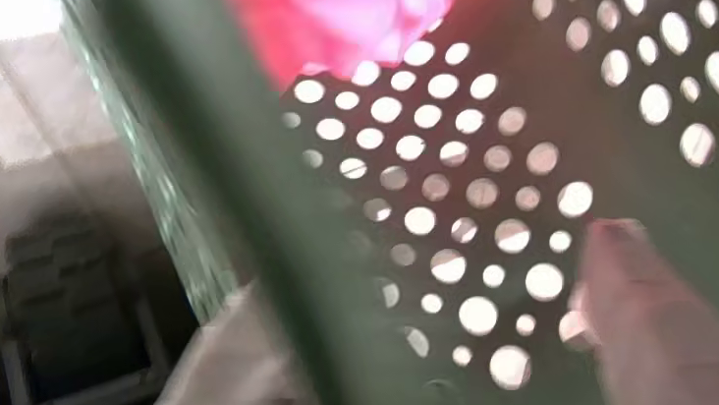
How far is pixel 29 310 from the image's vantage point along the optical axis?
14.73 inches

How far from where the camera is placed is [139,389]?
0.342m

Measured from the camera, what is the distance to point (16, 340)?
371 millimetres

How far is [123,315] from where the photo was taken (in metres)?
0.376

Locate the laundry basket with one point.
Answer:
(326, 227)

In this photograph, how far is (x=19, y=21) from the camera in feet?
1.306

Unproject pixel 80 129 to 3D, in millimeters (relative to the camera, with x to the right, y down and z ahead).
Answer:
(-189, -48, 455)

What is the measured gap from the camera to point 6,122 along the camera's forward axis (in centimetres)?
42.8

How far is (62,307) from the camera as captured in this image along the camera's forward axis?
0.376 meters

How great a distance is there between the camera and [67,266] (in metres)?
0.395

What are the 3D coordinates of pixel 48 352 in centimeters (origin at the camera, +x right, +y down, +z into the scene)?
(-17.3, 8.4, 36.0)

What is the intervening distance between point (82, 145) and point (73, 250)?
0.086 metres
